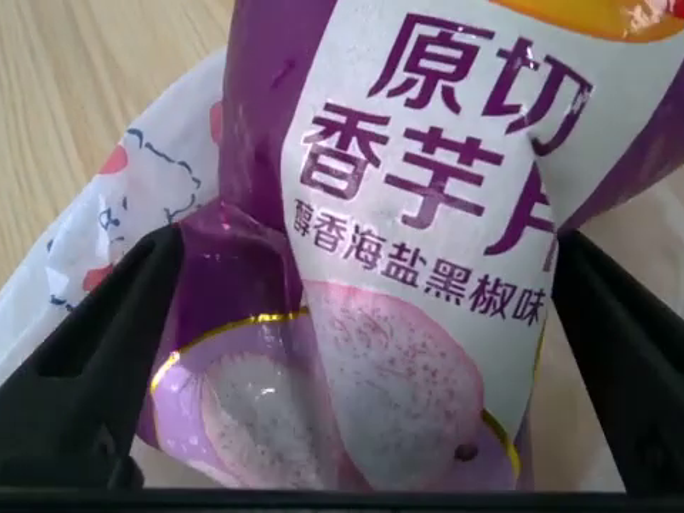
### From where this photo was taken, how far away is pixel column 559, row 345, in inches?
8.2

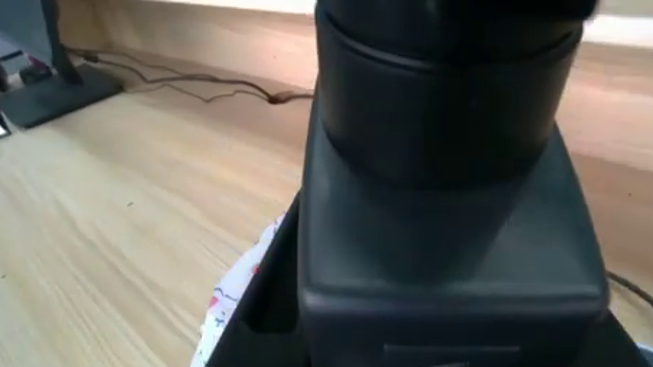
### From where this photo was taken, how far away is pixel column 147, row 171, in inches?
24.6

